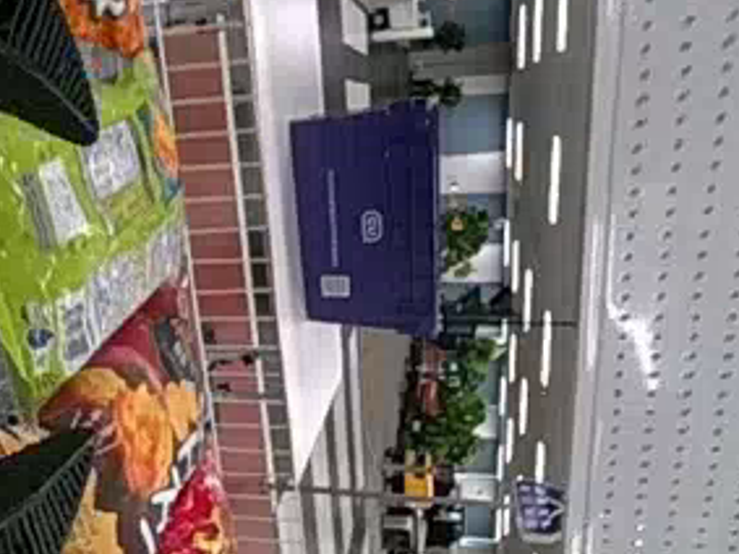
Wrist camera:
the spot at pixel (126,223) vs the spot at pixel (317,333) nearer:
spot at pixel (126,223)
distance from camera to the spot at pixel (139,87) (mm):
370
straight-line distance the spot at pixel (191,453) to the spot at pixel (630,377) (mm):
343
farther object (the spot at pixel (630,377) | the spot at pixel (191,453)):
spot at pixel (630,377)
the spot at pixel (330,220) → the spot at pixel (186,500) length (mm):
966
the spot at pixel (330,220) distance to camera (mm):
1339
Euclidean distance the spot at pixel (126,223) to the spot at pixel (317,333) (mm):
1227
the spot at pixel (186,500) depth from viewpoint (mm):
423
